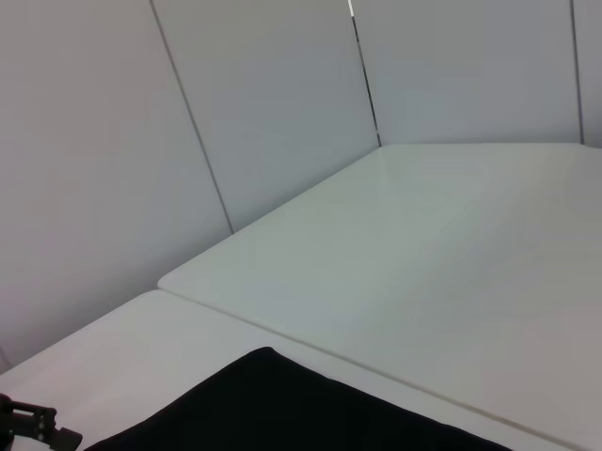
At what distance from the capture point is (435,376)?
513 millimetres

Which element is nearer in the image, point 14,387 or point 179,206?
point 14,387

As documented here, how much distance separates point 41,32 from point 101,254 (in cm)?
31.9

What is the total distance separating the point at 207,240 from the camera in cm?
97.5

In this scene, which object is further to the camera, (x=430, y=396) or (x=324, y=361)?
(x=324, y=361)

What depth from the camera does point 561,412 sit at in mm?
439

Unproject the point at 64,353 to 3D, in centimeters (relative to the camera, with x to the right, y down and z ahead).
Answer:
(-31.6, 16.5, 75.0)

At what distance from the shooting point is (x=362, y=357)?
56.6 cm

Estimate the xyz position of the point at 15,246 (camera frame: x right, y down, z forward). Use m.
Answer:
(-0.400, 0.026, 0.791)

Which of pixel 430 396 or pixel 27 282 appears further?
pixel 27 282

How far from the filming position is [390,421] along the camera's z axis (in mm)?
472

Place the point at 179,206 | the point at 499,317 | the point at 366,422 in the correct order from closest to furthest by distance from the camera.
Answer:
the point at 366,422 → the point at 499,317 → the point at 179,206

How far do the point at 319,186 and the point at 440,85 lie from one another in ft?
0.93

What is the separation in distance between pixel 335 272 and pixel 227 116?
1.199 feet

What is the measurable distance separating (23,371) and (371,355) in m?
0.47

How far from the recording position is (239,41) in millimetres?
942

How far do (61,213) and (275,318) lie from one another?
0.37 m

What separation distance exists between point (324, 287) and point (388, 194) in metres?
0.28

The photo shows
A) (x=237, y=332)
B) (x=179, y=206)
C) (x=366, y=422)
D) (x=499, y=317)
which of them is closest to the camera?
(x=366, y=422)

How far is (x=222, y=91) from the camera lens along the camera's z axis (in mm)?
940

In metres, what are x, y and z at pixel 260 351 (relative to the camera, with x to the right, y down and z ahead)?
(-0.050, 0.134, 0.612)

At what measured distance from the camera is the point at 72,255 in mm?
841

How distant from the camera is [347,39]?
3.556 ft
